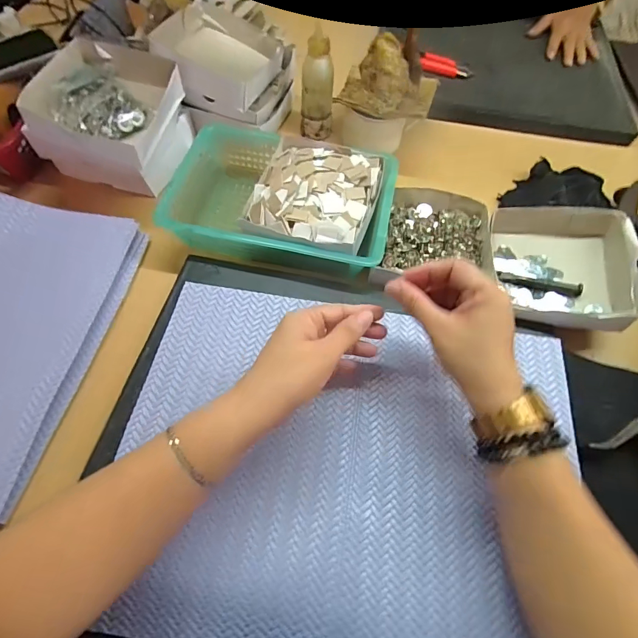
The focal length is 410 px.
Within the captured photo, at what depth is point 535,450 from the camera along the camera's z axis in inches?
10.91

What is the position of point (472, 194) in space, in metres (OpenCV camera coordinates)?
(0.206, -0.167, 0.545)

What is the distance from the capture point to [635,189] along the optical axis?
51.1cm

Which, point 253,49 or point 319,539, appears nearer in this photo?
point 319,539

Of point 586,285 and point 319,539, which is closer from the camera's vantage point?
point 319,539

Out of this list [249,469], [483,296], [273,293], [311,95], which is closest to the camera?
[483,296]

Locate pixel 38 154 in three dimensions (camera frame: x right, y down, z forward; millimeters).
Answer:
(-338, -199, 490)

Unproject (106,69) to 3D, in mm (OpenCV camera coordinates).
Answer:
(-241, -283, 462)

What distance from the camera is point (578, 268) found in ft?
1.52

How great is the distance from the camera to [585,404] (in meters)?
0.41

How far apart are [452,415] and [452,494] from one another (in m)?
0.07

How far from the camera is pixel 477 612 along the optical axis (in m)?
0.30

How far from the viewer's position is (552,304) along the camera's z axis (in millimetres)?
446

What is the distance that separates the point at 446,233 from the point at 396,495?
1.019ft

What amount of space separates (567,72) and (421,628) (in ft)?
2.57

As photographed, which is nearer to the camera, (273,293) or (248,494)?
(248,494)

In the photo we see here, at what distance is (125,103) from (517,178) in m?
0.50

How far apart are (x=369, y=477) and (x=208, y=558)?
0.462ft

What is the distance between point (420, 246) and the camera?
0.48 meters

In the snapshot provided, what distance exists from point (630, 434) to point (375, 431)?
23.0 centimetres

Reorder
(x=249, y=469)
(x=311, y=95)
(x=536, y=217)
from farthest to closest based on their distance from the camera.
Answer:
(x=311, y=95), (x=536, y=217), (x=249, y=469)

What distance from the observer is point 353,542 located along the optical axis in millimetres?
321

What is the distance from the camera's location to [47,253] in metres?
0.48
